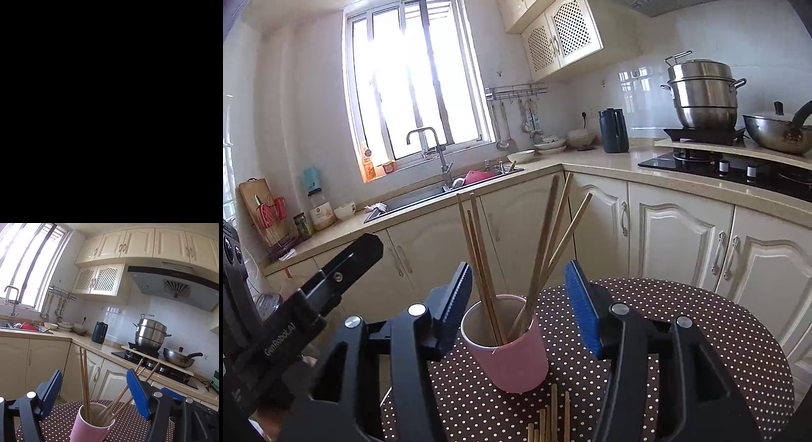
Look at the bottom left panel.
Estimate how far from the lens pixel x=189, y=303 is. 108.2 cm
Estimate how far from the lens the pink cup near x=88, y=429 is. 16.1 cm
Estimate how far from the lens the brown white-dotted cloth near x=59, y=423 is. 22.5 cm
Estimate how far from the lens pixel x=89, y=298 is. 162.6 cm
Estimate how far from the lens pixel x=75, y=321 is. 176.3 cm
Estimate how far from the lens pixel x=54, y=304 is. 140.7 cm
